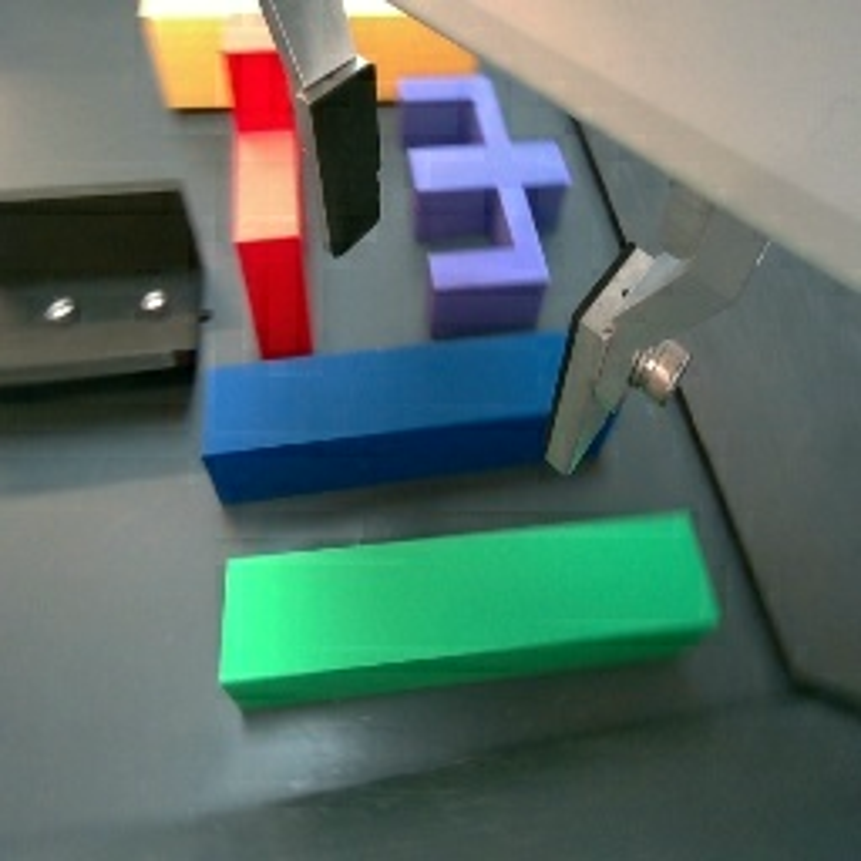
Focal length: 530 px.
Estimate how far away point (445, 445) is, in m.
0.257
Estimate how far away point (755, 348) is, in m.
0.277
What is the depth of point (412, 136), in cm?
38.1
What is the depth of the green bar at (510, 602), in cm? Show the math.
Real span: about 19.9 cm
Edges: (225, 636), (709, 579)
Apparent span = sqrt((709 - 225)^2 + (636 - 579)^2) = 487 px
Depth = focal length * real span / apparent span = 530 * 19.9 / 487 = 21.7 cm
